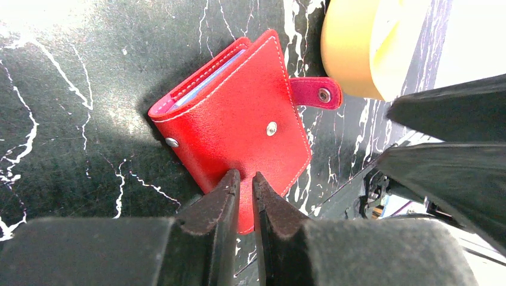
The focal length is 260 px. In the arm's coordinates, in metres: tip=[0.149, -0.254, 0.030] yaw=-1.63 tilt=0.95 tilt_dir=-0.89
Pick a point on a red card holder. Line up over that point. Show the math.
Red card holder: pixel (234, 129)
Where the gripper would land: (242, 175)
Error right in the picture ≈ -0.009 m
Error up in the picture ≈ 0.029 m
Picture right, in the arm's axes = (cos(yaw), sin(yaw)) = (cos(-1.63), sin(-1.63)) = (-0.059, -0.998)
Picture up, in the arm's axes = (-sin(yaw), cos(yaw)) = (0.998, -0.059)
Move = error right · picture right + error up · picture up = -0.009 · (-0.059, -0.998) + 0.029 · (0.998, -0.059) = (0.029, 0.007) m
Goal = tip + move = (0.149, -0.254) + (0.029, 0.007) = (0.178, -0.247) m
Length of the move = √(0.029² + 0.007²) = 0.030 m
Lined up before moving (within 0.02 m)? 0.030 ≥ 0.02, so no
